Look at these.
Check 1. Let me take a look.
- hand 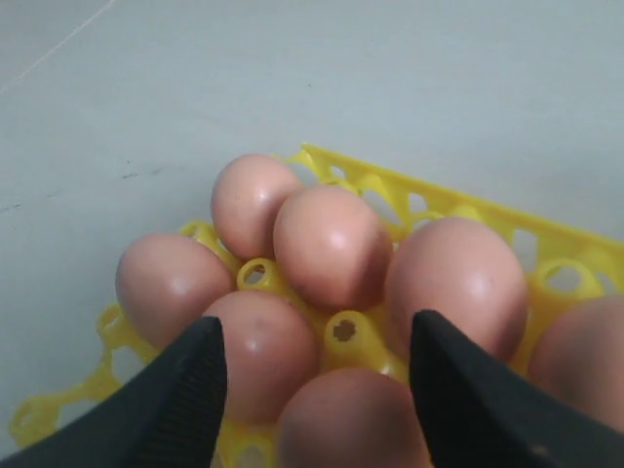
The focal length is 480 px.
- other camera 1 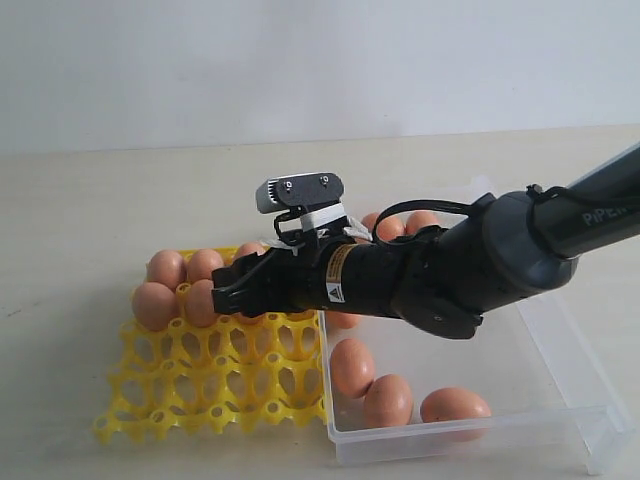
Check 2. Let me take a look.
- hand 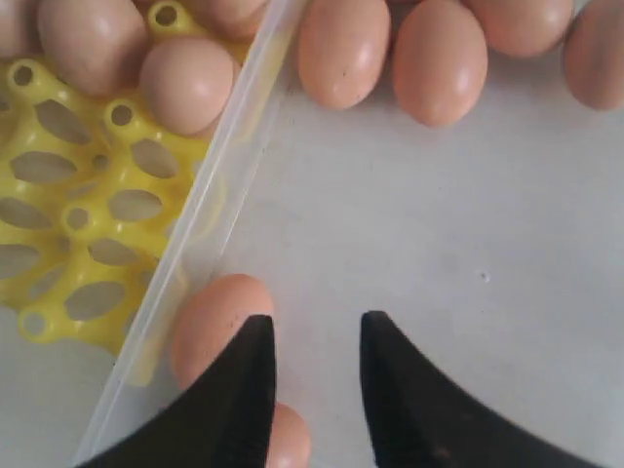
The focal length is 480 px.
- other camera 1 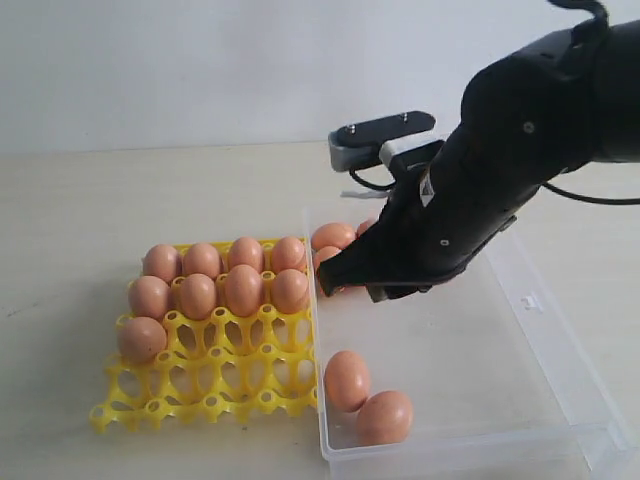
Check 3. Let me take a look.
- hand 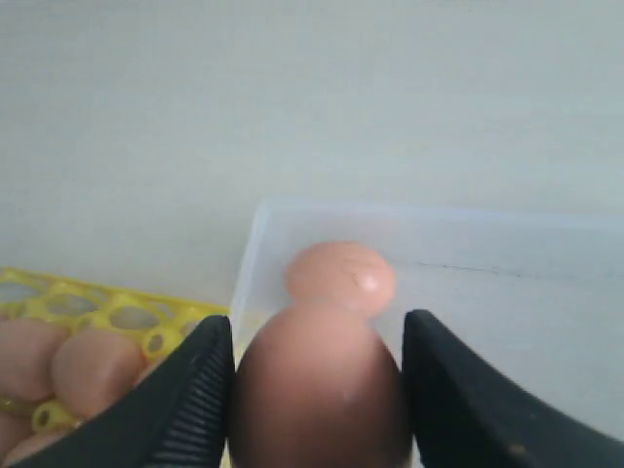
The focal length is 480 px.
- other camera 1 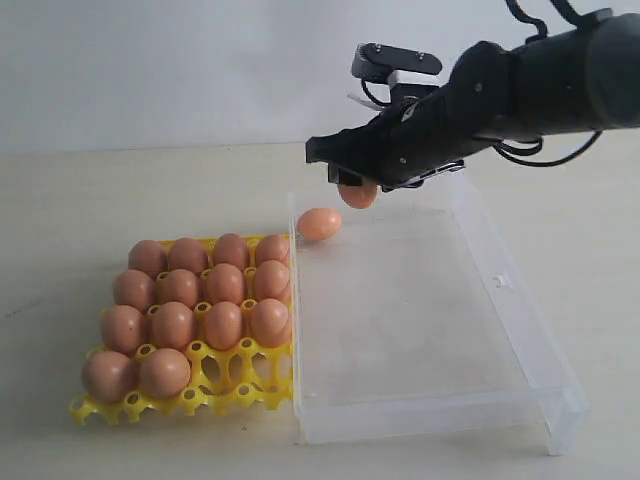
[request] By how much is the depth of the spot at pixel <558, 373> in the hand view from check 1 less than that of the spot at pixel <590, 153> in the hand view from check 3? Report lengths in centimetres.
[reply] 13.9cm
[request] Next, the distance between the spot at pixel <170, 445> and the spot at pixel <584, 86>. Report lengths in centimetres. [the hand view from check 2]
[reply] 23.1cm
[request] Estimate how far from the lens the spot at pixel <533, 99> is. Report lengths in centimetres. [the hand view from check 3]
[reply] 27.2cm
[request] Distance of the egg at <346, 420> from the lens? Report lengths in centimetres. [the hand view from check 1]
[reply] 11.4cm
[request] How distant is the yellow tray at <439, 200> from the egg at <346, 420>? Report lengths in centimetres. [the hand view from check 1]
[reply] 10.7cm
